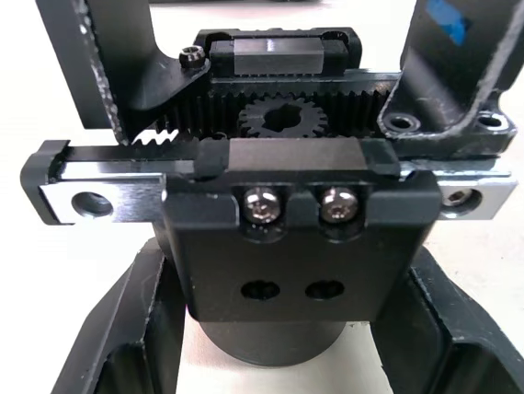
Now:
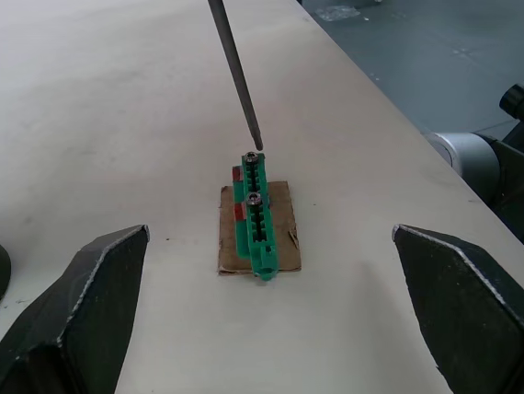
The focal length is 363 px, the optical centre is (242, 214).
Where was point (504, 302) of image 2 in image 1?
on the gripper
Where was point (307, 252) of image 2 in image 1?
out of view
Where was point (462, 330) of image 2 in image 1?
on the gripper
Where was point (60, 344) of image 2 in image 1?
on the gripper
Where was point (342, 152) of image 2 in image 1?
out of view
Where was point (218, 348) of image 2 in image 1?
out of view
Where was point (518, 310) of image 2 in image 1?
on the gripper
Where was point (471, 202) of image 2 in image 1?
out of view
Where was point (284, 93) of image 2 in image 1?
out of view
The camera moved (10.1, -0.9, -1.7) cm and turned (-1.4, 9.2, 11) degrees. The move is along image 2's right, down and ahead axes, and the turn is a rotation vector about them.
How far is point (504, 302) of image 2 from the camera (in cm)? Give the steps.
Match in image 1: it moves with the camera, so can't triangulate
Depth by eye ≈ 6.1 cm
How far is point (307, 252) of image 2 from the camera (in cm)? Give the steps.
Match in image 1: out of view, so can't triangulate
Depth by eye ≈ 12.4 cm
